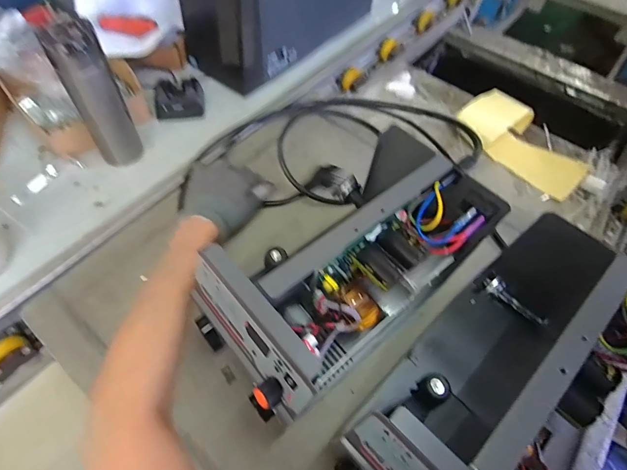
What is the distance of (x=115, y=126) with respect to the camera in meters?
0.526

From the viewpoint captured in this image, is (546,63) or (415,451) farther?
(546,63)

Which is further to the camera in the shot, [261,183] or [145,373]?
[261,183]

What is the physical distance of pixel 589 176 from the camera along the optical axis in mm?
728

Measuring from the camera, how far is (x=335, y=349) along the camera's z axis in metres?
0.434

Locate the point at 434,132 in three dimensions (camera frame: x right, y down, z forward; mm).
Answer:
(214, -184, 670)

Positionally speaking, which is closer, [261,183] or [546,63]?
[261,183]

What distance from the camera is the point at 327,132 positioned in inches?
25.61

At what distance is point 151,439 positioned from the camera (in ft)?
0.847

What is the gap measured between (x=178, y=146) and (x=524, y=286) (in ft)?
1.796

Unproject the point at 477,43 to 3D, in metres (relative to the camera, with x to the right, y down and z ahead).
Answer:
(0.472, -0.558, 1.101)

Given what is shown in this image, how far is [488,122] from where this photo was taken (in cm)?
75.3

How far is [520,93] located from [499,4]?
0.287 m

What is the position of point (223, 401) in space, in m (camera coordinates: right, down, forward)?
(-0.103, 0.187, 0.403)

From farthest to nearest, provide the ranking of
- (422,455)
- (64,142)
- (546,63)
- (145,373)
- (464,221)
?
1. (546,63)
2. (64,142)
3. (464,221)
4. (145,373)
5. (422,455)

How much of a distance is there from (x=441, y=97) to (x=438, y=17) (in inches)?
12.92

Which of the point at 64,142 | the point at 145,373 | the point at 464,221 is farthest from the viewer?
the point at 64,142

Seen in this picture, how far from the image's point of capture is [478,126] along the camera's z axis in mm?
763

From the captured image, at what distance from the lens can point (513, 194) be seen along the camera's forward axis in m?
0.719

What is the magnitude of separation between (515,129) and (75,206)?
860 mm

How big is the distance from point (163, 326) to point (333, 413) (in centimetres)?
21.1

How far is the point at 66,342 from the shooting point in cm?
42.2

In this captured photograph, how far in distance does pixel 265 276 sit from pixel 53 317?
11.31 inches
